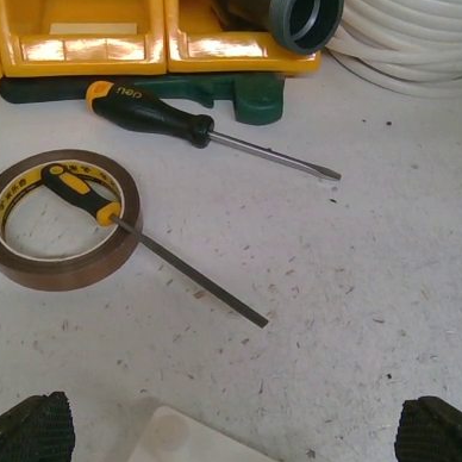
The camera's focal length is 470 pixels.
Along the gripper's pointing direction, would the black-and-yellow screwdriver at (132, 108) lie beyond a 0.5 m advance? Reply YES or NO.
NO
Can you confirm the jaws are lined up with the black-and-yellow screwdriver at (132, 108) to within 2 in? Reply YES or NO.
NO
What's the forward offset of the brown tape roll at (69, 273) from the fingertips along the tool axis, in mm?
163
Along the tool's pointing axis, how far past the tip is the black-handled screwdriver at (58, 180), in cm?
22.1
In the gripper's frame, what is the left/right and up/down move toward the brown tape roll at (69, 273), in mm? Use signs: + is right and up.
(-98, -49)
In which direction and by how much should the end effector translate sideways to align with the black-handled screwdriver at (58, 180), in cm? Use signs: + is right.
-11.9
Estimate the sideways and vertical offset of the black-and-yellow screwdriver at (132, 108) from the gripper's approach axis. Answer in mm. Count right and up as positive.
(-79, 26)
